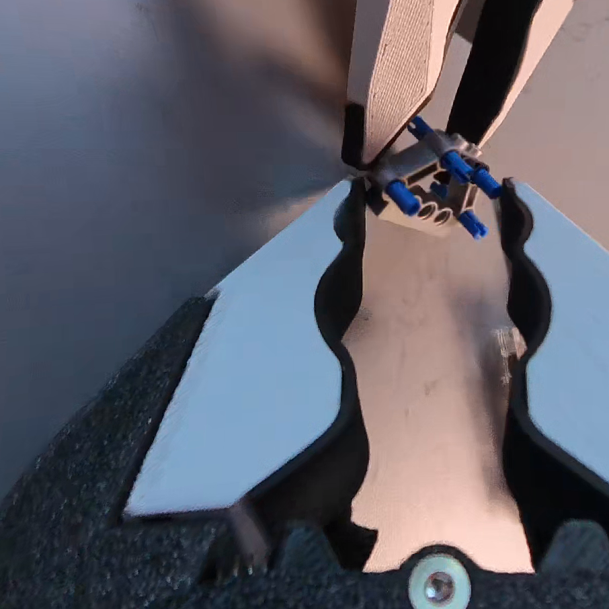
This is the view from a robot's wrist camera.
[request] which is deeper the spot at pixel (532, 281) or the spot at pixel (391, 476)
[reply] The spot at pixel (391, 476).
